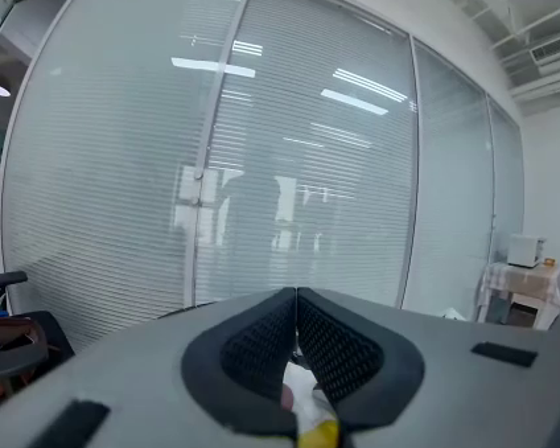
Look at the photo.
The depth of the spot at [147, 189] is 0.671 m.
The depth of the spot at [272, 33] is 0.675 m.
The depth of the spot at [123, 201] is 0.655 m.
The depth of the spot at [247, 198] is 0.763 m.
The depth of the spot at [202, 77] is 0.649 m.
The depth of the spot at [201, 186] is 0.713 m.
